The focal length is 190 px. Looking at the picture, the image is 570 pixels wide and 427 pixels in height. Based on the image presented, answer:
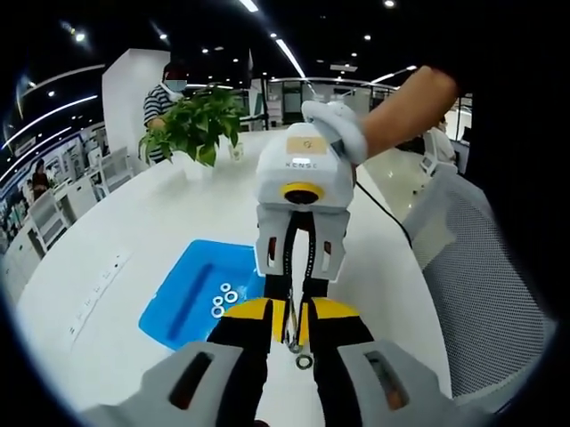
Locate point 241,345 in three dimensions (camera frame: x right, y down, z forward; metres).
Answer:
(-0.020, 0.056, 0.064)

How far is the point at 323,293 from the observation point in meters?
0.15

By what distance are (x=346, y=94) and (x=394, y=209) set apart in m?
5.00

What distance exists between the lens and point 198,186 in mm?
586

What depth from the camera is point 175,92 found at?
1025mm

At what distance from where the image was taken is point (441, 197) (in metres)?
0.28

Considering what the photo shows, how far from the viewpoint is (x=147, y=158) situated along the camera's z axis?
1.469 feet

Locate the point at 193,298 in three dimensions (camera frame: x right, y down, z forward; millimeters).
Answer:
(-139, 123, 230)

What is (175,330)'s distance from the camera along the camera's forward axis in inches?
7.14

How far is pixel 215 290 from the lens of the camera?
247mm

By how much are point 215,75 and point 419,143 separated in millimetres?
5854

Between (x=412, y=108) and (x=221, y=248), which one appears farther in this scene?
(x=221, y=248)

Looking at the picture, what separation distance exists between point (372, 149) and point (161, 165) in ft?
3.83

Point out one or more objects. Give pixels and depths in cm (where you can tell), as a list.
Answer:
- washer (305, 361): 16.3 cm
- mesh chair (480, 268)

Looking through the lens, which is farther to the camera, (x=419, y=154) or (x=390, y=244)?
(x=419, y=154)

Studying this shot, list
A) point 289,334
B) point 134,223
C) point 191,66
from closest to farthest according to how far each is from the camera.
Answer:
point 289,334, point 134,223, point 191,66

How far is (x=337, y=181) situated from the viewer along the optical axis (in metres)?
0.12
